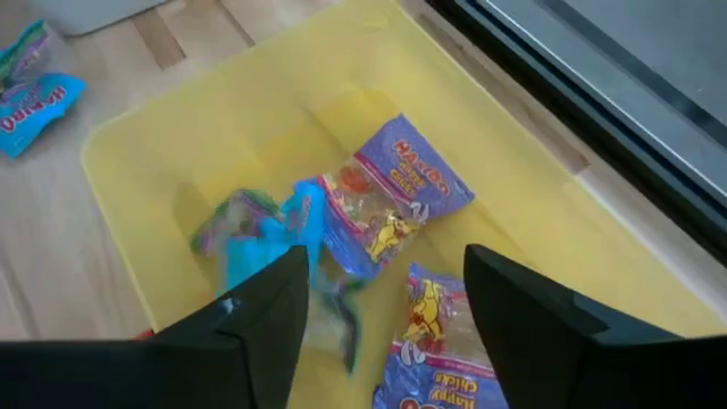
Prompt: In the wrist camera image, what side-to-side and up-down translation aligns the tool tip with the yellow plastic bin at (135, 170)?
A. left by 134 millimeters / up by 2 millimeters B. right by 134 millimeters / up by 2 millimeters
Response: A

Prompt: how far to the blurred blue packet at (261, 245) from the fingertips
A. 36 millimeters B. 182 millimeters C. 106 millimeters D. 61 millimeters
Response: C

Prompt: How far ahead along the tool axis is the yellow plastic bin at (135, 170) from the TCP?
A. 47 millimeters B. 97 millimeters
Response: B

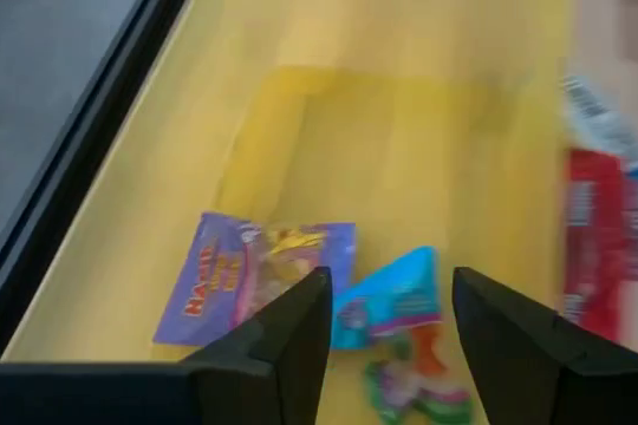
Prompt: In the wrist camera image, what side-to-side and up-down translation aligns the tool tip with the yellow bin at (404, 141)?
Response: right by 16 millimeters / up by 20 millimeters

Prompt: how far to the purple packet at (255, 278) from the fingertips
A. 101 millimeters B. 359 millimeters C. 191 millimeters D. 676 millimeters
Response: A

Prompt: How far ahead along the tool axis is the yellow bin at (404, 141) from the TCP?
A. 75 millimeters B. 132 millimeters C. 43 millimeters
Response: B

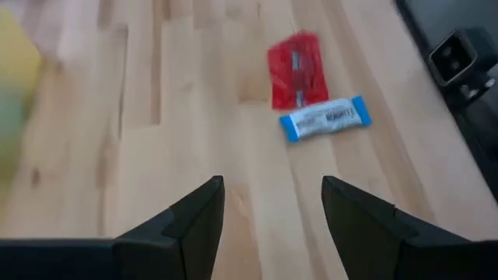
Prompt: how far to the bar at (325, 117) from the fingertips
A. 302 millimeters B. 173 millimeters C. 100 millimeters D. 526 millimeters
Response: B

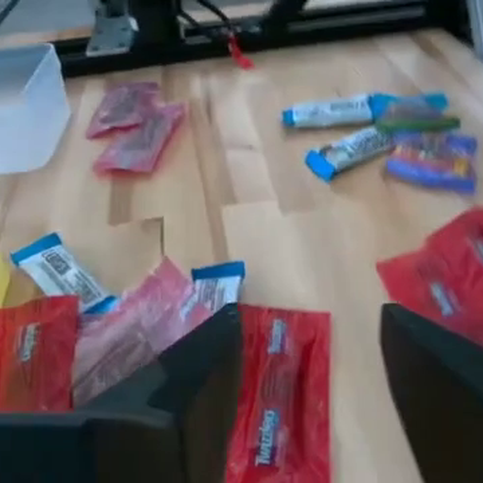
Prompt: how far to the red packet at (273, 401) from the fingertips
A. 182 millimeters B. 121 millimeters
Response: B

